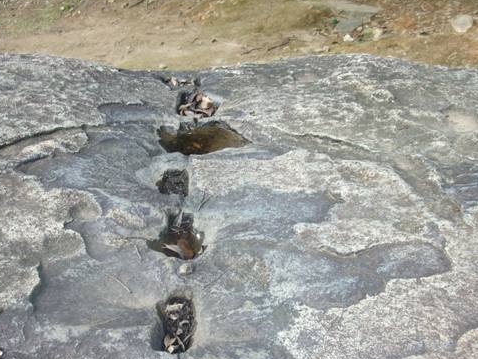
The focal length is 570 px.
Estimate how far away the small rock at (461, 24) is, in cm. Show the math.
Endpoints: (449, 22), (473, 22)
Actual span ≈ 25.5 cm
Span in the image = 473 − 449 = 24 px
Distance from the camera = focal length × actual span / span in the image = 570 × 25.5 / 24 = 605.6 cm
